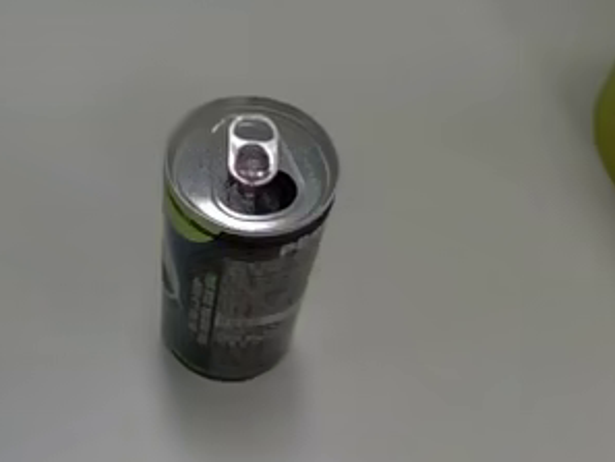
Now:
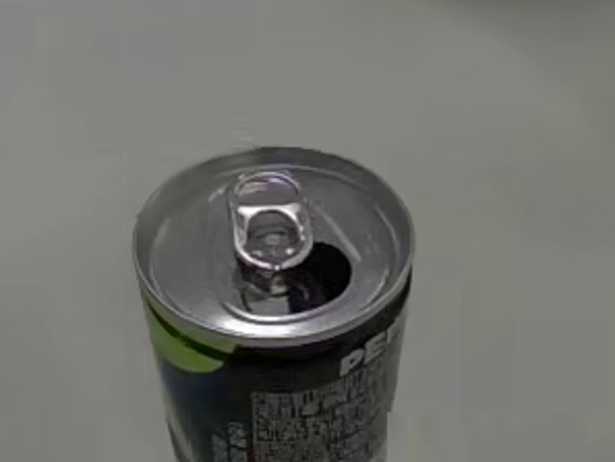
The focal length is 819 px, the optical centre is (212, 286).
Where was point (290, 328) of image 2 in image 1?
[255, 225]
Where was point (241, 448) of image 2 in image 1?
[211, 289]
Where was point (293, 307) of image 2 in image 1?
[257, 209]
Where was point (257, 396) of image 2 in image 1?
[227, 261]
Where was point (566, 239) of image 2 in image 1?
[473, 163]
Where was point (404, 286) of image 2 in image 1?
[327, 208]
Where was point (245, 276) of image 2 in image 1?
[231, 184]
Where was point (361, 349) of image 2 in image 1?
[295, 242]
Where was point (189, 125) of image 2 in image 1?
[199, 12]
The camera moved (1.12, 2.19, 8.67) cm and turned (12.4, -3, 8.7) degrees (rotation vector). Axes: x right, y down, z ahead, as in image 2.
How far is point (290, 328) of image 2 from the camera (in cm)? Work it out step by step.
Same point in image 1: (255, 225)
Lens distortion: small
With the camera's turn undone = (255, 225) rotated by (-12.4, 3, -8.7) degrees = (302, 393)
Parallax in y = 393 - 328 = 65 px
Pixels from centre = 393 - 286 = 107 px
Depth = (focal length * move down - pixels from centre * move ahead) / parallax = (819 * 2.19 - 107 * 8.67) / 65 = (1793.61 - 927.69) / 65 = 865.92 / 65 = 13.3 cm
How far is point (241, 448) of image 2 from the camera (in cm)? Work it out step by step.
Same point in image 1: (211, 289)
Lens distortion: small
With the camera's turn undone = (211, 289) rotated by (-12.4, 3, -8.7) degrees = (269, 465)
Parallax in x = 269 - 241 = 28 px
Pixels from centre = 269 - 212 = 57 px
Depth = (focal length * move right - pixels from centre * move ahead) / parallax = (819 * 1.12 - 57 * 8.67) / 28 = (917.28 - 494.19) / 28 = 423.09 / 28 = 15.1 cm
